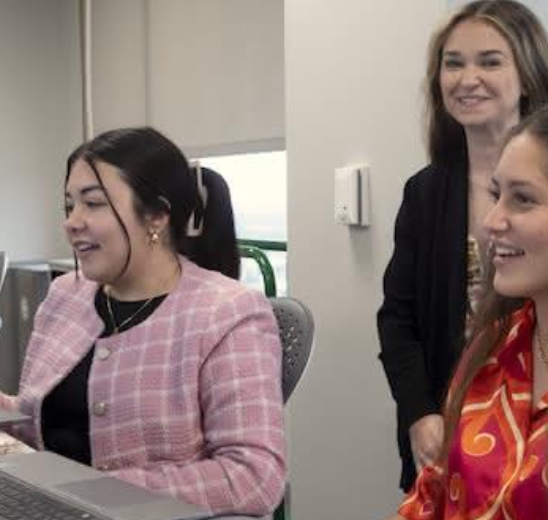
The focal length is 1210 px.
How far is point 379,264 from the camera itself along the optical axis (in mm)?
2627

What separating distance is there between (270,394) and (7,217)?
5171 mm

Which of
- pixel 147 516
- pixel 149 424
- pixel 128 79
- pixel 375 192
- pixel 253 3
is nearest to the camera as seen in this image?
pixel 147 516

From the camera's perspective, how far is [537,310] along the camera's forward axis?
1473 mm

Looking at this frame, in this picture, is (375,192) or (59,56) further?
(59,56)

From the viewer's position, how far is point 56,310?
2024 mm

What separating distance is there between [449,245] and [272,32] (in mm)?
2619

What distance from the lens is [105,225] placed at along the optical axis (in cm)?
193

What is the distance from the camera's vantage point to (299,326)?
79.1 inches

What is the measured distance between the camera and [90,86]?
6.35 m

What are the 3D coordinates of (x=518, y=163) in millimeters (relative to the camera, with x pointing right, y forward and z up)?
(290, 1425, 114)

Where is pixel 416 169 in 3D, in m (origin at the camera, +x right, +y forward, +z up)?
(0.29, 2.50, 0.19)

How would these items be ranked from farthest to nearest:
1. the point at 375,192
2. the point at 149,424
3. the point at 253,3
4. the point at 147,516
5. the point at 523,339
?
the point at 253,3
the point at 375,192
the point at 149,424
the point at 523,339
the point at 147,516

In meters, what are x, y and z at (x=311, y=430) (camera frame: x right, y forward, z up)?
(0.09, 2.88, -0.41)

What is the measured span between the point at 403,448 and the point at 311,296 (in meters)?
0.67

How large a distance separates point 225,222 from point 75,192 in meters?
0.29

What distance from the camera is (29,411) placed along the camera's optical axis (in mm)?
1914

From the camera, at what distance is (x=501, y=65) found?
2.10 meters

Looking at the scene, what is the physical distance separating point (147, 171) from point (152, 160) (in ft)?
0.07

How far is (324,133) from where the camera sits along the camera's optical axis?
280 cm

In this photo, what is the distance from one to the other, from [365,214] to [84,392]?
98 cm

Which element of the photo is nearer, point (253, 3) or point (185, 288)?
point (185, 288)

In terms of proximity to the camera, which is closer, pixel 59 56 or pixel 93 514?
pixel 93 514
